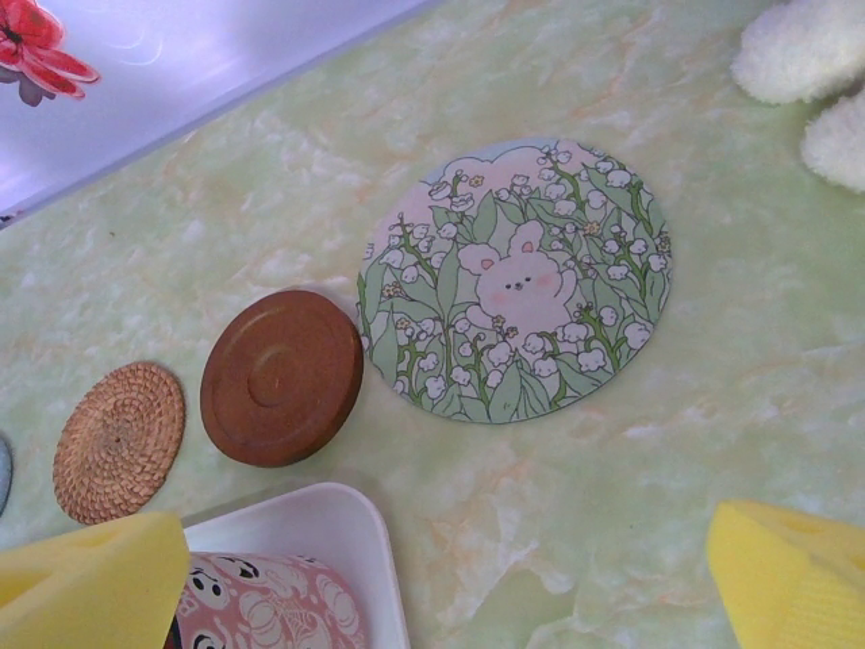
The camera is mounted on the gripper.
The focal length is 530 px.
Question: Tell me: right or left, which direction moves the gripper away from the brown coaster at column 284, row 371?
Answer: right

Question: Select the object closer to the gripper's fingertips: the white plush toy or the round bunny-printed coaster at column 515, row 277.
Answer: the round bunny-printed coaster

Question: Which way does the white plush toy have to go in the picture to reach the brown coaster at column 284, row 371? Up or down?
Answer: down

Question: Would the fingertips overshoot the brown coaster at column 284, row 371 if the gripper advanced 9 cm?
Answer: no

